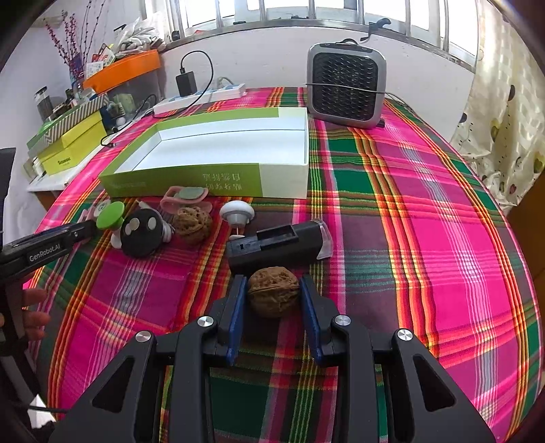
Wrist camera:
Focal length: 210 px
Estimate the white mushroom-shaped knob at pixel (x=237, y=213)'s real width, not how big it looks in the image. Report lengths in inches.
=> 0.9 inches, roughly.
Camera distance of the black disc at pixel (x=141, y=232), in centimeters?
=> The camera is 14.6 centimeters from the black disc at pixel (x=141, y=232).
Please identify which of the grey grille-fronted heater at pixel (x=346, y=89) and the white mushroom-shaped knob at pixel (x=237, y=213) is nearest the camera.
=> Closer: the white mushroom-shaped knob
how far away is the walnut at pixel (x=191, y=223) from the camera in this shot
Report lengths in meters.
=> 0.138 meters or so.
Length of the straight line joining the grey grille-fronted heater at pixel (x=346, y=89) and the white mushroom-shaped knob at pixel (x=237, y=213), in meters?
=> Approximately 0.238 meters.
